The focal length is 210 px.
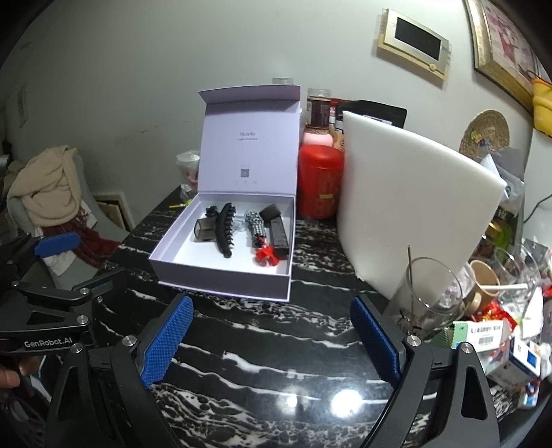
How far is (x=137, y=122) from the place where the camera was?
24.19 inches

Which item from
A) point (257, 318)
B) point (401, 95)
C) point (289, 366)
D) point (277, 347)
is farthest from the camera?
point (401, 95)

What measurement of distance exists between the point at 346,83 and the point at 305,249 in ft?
1.55

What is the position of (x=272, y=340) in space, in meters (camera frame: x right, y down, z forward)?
(0.001, 0.140, 0.260)

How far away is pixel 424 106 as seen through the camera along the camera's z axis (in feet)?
1.40

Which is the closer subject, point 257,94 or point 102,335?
point 102,335

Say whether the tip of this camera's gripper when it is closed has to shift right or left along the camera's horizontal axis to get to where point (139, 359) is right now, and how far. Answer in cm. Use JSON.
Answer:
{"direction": "left", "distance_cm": 5.3}

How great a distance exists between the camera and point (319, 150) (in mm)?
413

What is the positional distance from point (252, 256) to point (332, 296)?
0.16 metres

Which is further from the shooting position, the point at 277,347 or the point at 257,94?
the point at 257,94

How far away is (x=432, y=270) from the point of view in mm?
220

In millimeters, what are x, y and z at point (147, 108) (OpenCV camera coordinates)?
(-461, -468, 579)

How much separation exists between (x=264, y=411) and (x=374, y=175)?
346 millimetres

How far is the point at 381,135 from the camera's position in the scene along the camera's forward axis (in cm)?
24.0

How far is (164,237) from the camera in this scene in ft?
1.11

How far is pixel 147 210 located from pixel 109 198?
27.3 centimetres

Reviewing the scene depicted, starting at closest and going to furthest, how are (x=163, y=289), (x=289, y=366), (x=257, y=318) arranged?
(x=289, y=366)
(x=257, y=318)
(x=163, y=289)

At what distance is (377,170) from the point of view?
0.882 feet

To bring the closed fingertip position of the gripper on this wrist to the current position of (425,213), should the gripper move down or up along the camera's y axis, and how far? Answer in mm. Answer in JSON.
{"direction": "up", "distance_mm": 64}

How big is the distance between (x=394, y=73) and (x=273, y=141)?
1.414 ft

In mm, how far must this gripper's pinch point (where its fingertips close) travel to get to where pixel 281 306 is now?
188

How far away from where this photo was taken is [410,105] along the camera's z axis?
44.0cm

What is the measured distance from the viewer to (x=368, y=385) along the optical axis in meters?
0.20

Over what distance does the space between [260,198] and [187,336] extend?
0.31 meters

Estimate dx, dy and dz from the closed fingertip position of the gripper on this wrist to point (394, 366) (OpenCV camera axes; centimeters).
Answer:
(4.7, 1.5, -6.8)

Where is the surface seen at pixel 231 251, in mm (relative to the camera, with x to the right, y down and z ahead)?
(-74, 30, 378)

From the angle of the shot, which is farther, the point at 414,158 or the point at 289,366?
the point at 289,366
